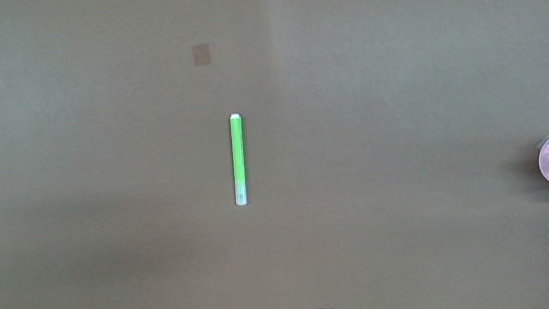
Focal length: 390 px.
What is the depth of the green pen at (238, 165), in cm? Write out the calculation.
True size ≈ 13.4 cm
Edges: (235, 113), (241, 204)
Size in pixels = √((241 - 235)² + (204 - 113)²) = 91 px
Depth = focal length × true size / size in pixels = 390 × 13.4 / 91 = 57.4 cm
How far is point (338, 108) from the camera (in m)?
0.567
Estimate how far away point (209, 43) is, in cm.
56.0
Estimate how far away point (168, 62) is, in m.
0.564
